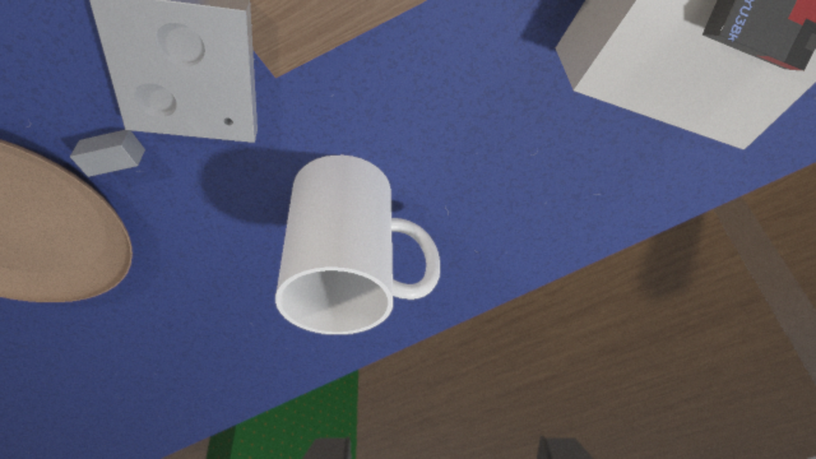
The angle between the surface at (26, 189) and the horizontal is 0°.
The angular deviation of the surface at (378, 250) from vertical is 0°.
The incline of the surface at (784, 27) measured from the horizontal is 28°.
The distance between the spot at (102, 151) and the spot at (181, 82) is 79 millimeters.
